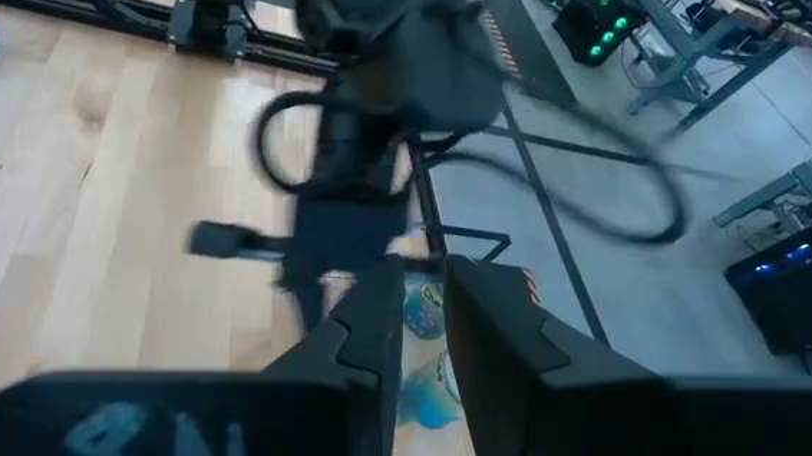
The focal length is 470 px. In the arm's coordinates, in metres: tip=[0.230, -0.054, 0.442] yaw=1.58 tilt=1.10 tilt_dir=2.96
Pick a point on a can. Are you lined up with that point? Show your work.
Can: pixel (429, 406)
Spot straight below the gripper: below the image
Gap right in the image ≈ 0.193 m
Gap up in the image ≈ 0.090 m
Image right, in the arm's axes = (cos(yaw), sin(yaw)) = (cos(1.58), sin(1.58)) = (-0.009, 1.000)
Image up, in the arm's axes = (-sin(yaw), cos(yaw)) = (-1.000, -0.009)
Move = gap right × image right + gap up × image up = 0.193 × (-0.009, 1.000) + 0.090 × (-1.000, -0.009) = (-0.092, 0.192) m
Target = tip + move = (0.230, -0.054) + (-0.092, 0.192) = (0.138, 0.138) m
Length of the move = √((-0.092)² + 0.192²) = 0.213 m
Lined up (within 0.02 m)? 0.213 ≥ 0.02, so no
